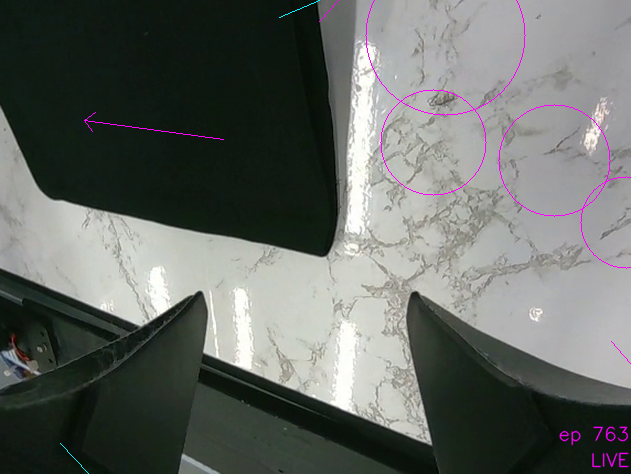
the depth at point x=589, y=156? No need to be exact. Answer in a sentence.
The distance from the camera to point x=589, y=156 is 19 cm.

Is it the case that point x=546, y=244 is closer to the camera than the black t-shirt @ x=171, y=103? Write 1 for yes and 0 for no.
1

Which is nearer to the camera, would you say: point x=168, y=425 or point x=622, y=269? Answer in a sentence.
Checking point x=168, y=425 against point x=622, y=269, the one with less depth is point x=168, y=425.

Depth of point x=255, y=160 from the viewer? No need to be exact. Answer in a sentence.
The camera sees point x=255, y=160 at a depth of 26 cm.

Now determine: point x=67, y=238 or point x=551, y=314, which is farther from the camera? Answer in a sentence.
Of point x=67, y=238 and point x=551, y=314, the camera is farther from point x=67, y=238.

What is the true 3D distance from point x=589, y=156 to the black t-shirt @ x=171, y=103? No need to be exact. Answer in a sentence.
Going straight from point x=589, y=156 to the black t-shirt @ x=171, y=103 covers 23 cm.

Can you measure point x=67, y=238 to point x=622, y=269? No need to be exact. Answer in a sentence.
The distance of point x=67, y=238 from point x=622, y=269 is about 43 cm.

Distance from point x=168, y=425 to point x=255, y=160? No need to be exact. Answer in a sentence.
In the real scene, point x=255, y=160 and point x=168, y=425 are separated by 18 cm, point to point.

